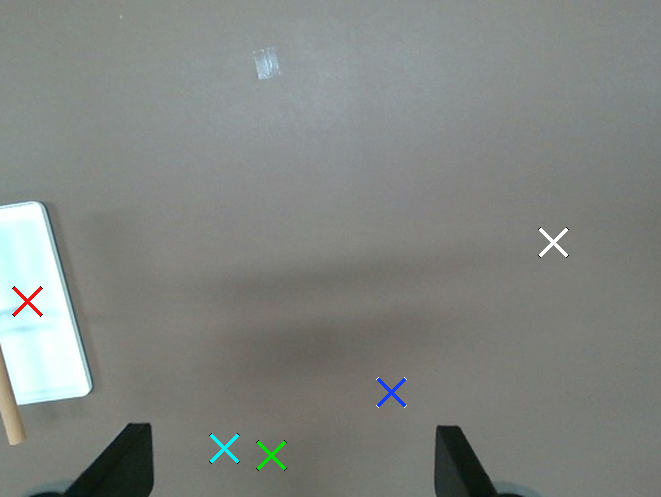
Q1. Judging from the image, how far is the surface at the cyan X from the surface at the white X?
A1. Roughly 473 mm.

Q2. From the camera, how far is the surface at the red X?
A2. Somewhere near 562 mm.

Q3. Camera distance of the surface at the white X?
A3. Somewhere near 552 mm.

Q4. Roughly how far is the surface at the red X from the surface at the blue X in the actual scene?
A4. I get 450 mm.

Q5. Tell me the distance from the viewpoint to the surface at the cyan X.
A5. It's roughly 602 mm from the lens.

